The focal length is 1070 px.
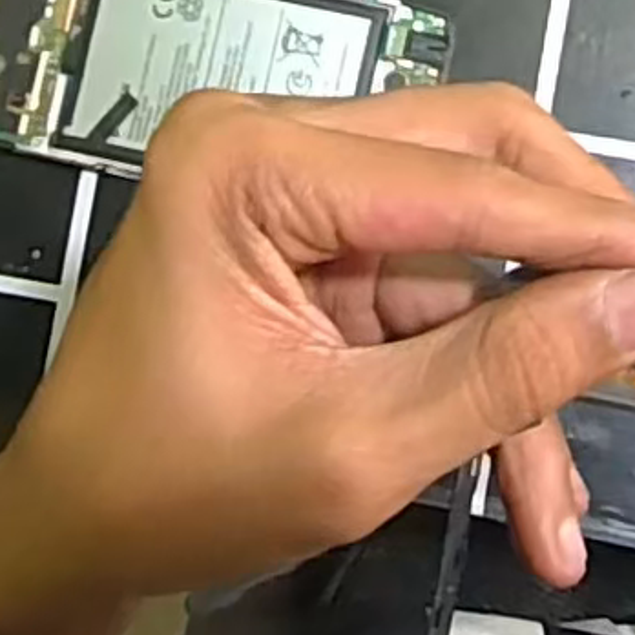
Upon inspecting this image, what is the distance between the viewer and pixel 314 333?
172mm

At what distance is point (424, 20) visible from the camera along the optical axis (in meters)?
0.331

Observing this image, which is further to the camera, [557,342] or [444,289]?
[444,289]

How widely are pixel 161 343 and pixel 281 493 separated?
0.029 metres

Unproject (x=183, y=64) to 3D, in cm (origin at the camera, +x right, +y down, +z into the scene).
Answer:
(-4.3, -8.1, 34.0)

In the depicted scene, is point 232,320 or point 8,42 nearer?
point 232,320

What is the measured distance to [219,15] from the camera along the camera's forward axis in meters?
0.337

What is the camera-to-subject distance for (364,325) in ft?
0.650

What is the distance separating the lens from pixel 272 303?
16.9cm

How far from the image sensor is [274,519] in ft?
0.547

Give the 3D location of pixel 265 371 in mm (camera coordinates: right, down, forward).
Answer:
(-8, 8, 169)

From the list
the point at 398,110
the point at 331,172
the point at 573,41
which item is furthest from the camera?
the point at 573,41

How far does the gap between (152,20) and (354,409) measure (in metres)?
0.214

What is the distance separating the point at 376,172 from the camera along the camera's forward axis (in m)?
0.163

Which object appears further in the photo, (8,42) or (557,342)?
(8,42)

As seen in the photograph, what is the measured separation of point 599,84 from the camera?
330mm

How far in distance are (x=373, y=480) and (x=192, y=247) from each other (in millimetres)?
44

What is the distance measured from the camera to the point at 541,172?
18.3cm

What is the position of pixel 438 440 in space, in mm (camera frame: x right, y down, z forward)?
(19, 19, 165)

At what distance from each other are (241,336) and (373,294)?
36 mm

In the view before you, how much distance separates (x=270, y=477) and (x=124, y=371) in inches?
1.12

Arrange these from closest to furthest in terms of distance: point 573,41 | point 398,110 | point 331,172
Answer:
1. point 331,172
2. point 398,110
3. point 573,41

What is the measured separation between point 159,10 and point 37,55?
0.043 m
